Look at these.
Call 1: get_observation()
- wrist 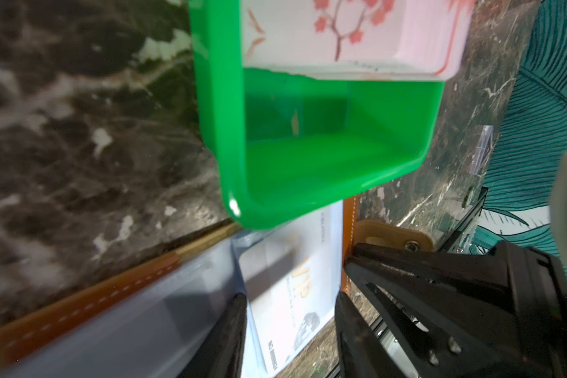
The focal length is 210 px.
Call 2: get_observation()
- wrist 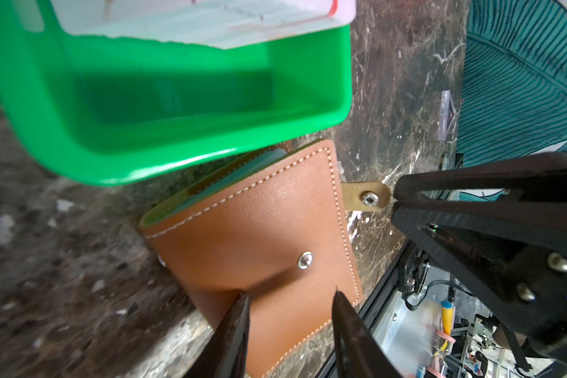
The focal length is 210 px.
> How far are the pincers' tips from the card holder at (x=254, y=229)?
approximately 3.7 cm
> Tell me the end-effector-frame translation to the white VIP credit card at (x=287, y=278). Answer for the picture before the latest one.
right: 0.0 cm, then up: 0.0 cm, then forward: 1.3 cm
